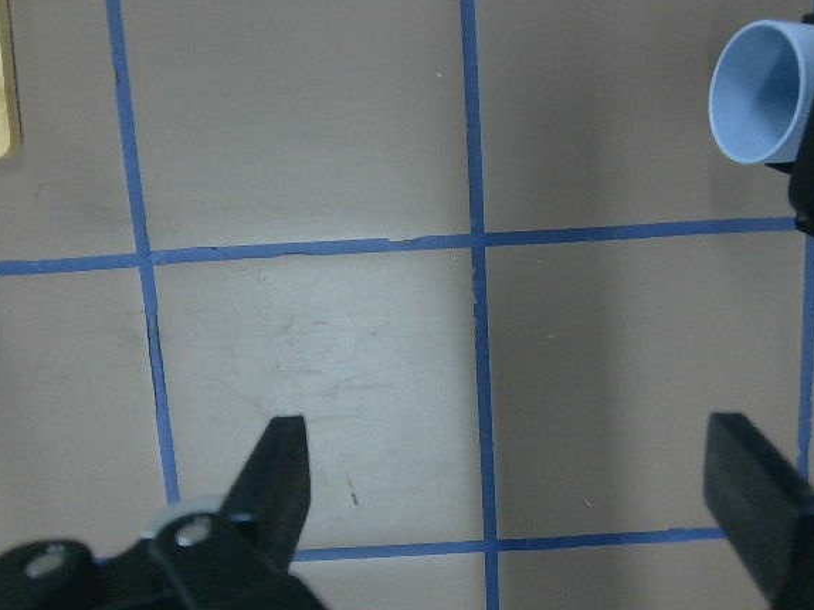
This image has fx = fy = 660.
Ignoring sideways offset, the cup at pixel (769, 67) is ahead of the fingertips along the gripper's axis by 9 inches.
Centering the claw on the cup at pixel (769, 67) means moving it 6 inches to the right and 4 inches up.
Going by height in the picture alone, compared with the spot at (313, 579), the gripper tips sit higher.
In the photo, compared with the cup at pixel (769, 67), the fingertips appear lower.
